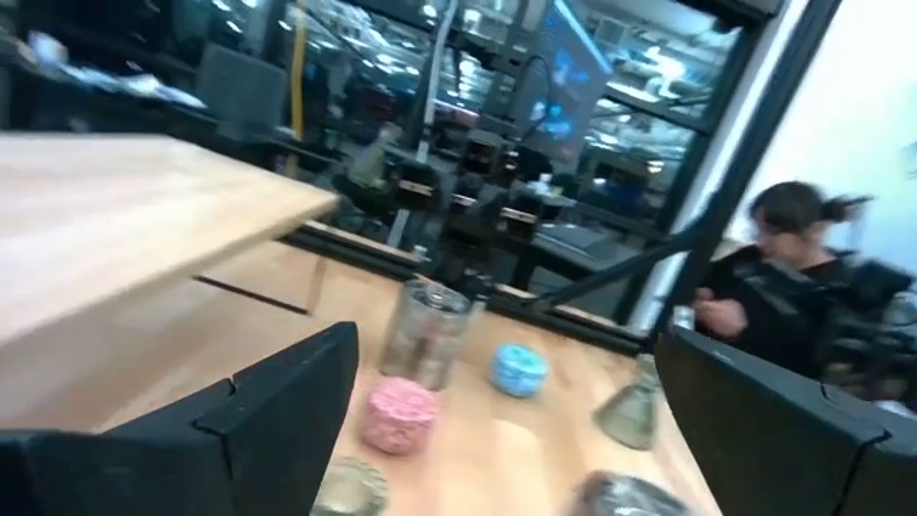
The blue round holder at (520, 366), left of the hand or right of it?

Right for the blue round holder at (520, 366).

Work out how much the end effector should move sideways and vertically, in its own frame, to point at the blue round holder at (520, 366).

Move 5.3 cm right and 22.8 cm down.

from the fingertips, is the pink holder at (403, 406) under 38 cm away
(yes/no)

yes

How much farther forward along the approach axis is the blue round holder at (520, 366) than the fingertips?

The blue round holder at (520, 366): 35.0 cm.

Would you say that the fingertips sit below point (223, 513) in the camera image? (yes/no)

No.

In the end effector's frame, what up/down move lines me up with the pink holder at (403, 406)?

Move the gripper 17.9 cm down.

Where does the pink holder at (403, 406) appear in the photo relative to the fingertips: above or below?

In the photo, the pink holder at (403, 406) is below the fingertips.

